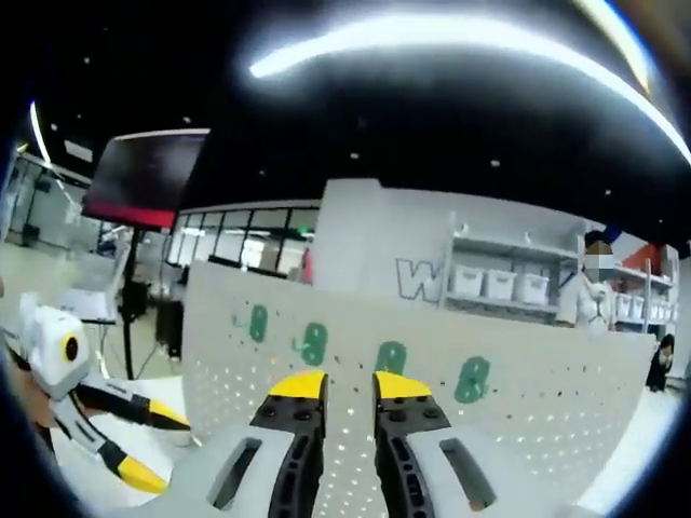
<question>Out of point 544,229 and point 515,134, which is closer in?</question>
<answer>Should be point 515,134.</answer>
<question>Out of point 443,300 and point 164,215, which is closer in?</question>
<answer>Should be point 164,215.</answer>
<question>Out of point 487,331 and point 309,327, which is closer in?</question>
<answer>Should be point 487,331.</answer>
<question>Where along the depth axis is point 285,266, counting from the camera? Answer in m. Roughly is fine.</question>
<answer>3.5 m from the camera.</answer>
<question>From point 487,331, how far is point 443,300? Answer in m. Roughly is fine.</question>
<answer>Somewhere around 2.0 m.</answer>
